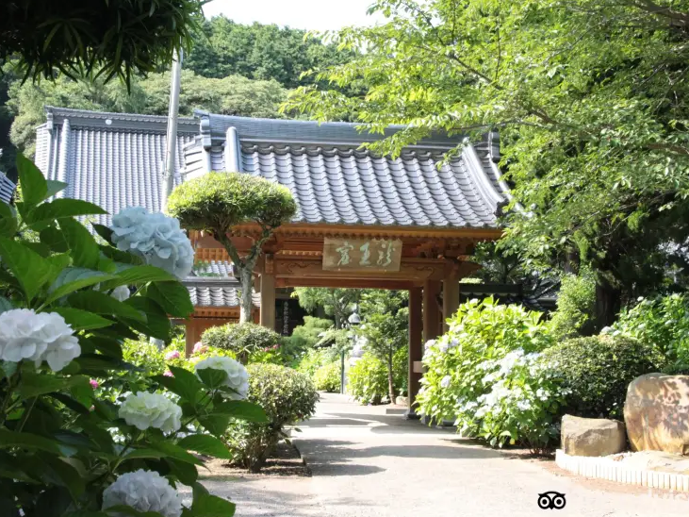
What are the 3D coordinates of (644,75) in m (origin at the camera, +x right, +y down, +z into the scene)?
(2.65, -1.62, 7.20)

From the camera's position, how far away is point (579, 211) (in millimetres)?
6927

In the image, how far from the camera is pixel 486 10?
760cm

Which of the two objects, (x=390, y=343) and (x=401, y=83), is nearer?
(x=401, y=83)

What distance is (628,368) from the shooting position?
286 inches

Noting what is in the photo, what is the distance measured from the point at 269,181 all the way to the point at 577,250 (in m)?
4.43

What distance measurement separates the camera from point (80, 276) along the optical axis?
1.21m

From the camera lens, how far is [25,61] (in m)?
2.40

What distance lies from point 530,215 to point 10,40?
6.41 meters

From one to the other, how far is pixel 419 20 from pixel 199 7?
5450 millimetres

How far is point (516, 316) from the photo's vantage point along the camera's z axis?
8754mm

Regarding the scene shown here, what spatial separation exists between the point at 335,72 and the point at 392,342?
28.2 ft

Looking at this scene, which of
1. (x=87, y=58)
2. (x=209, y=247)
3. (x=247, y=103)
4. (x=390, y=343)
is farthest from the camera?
(x=247, y=103)

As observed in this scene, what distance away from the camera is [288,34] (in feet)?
116

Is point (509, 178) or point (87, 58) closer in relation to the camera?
point (87, 58)

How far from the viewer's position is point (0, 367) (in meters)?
1.14

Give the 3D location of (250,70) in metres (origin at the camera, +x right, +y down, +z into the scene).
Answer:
(-3.91, -7.80, 33.34)

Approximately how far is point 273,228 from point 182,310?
6.54 meters

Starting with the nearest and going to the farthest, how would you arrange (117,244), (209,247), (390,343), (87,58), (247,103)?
(117,244) → (87,58) → (209,247) → (390,343) → (247,103)

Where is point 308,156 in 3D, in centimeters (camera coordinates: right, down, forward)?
(-48, -137, 1077)

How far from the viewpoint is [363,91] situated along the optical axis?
2277cm

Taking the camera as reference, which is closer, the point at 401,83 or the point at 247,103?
the point at 401,83

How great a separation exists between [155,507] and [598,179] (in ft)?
20.5
